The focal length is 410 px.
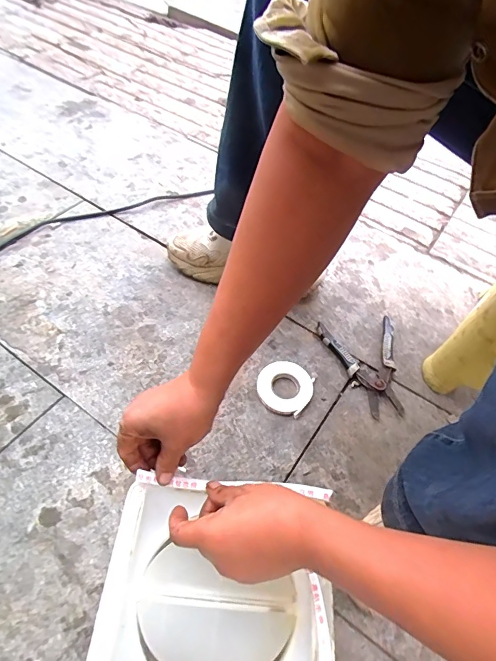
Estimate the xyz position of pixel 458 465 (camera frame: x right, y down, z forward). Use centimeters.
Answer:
(18.4, 11.8, 35.5)

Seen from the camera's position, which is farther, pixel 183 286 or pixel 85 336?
pixel 183 286

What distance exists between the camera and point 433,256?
771 millimetres

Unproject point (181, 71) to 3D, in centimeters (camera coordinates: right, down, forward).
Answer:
(-20.4, -79.6, 125.1)

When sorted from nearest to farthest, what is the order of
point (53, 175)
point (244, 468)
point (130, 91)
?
point (244, 468)
point (53, 175)
point (130, 91)

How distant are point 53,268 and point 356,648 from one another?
68.5cm

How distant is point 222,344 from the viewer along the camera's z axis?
0.329m

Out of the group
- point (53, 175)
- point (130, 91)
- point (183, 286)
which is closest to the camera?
point (183, 286)

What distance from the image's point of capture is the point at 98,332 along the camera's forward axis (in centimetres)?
63.0

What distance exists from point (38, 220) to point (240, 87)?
0.497m

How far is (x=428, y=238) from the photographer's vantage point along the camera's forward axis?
2.621ft

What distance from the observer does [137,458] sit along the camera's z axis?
1.268ft

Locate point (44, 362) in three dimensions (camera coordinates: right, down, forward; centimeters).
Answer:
(-29.7, 4.7, 59.3)

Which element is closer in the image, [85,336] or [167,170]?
[85,336]

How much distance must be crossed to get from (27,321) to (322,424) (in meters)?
0.477

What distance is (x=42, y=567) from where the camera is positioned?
17.44 inches

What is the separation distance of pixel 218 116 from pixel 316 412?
2.816 feet

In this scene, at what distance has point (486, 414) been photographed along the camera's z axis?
0.266m

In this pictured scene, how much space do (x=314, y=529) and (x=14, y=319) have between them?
562mm

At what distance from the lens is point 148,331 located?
24.92 inches

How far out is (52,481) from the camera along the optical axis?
49.4 centimetres

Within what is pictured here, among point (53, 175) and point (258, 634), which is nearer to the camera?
point (258, 634)

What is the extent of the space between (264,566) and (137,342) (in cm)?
39.6
